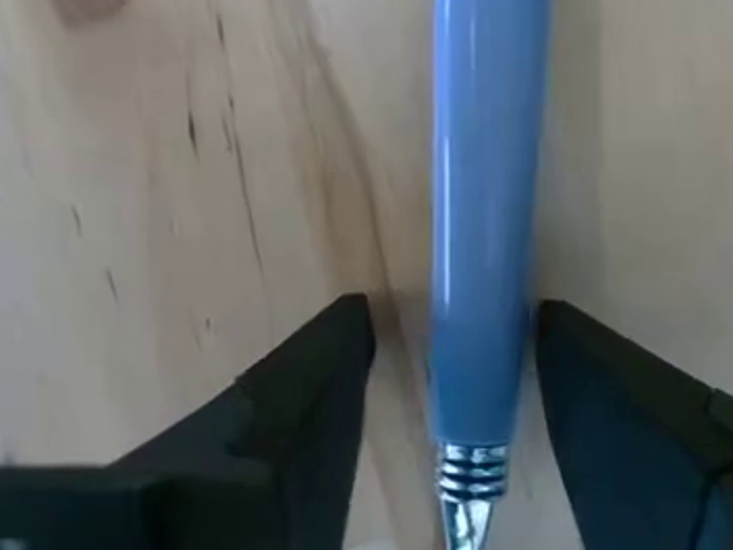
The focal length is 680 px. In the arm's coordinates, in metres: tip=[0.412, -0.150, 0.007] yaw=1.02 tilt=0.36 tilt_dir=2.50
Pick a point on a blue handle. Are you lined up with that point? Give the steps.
Blue handle: pixel (482, 152)
Going straight down, the gripper lands at: (464, 336)
Offset right in the picture ~ 0.002 m
Offset up in the picture ~ 0.029 m
Picture right, in the arm's axes = (cos(yaw), sin(yaw)) = (cos(1.02), sin(1.02)) = (0.523, 0.852)
Picture up, in the arm's axes = (-sin(yaw), cos(yaw)) = (-0.852, 0.523)
Move = offset right * picture right + offset up * picture up = 0.002 * (0.523, 0.852) + 0.029 * (-0.852, 0.523) = (-0.024, 0.017) m
New position = tip + move = (0.412, -0.150) + (-0.024, 0.017) = (0.388, -0.133) m
Length of the move = sqrt((-0.024)**2 + 0.017**2) = 0.029 m
Lined up (within 0.02 m)? 0.029 >= 0.02, so no
